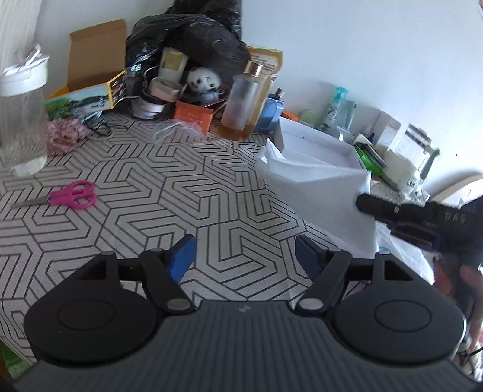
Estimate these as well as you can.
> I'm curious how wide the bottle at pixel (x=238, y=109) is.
Approximately 5.8 centimetres.
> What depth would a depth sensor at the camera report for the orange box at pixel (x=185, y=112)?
43.3 centimetres from the camera.
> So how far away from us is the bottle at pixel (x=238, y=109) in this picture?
Close to 47.9 centimetres.
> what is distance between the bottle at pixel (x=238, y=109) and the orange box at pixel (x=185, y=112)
Somewhere around 11.9 centimetres.
